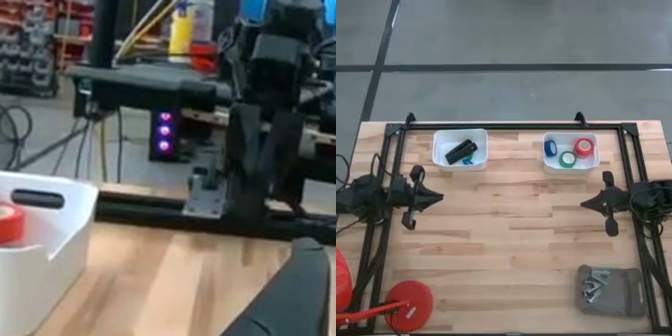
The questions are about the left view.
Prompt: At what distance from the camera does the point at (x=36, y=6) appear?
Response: 364.7cm from the camera.

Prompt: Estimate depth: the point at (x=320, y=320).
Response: I'd estimate 7.4cm.

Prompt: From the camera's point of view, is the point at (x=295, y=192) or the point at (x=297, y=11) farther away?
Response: The point at (x=295, y=192) lies farther out.

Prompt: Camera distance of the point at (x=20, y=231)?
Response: 49.4cm from the camera.

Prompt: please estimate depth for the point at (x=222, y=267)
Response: 49.9cm.

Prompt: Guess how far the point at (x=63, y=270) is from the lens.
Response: It's roughly 43.8cm from the lens.

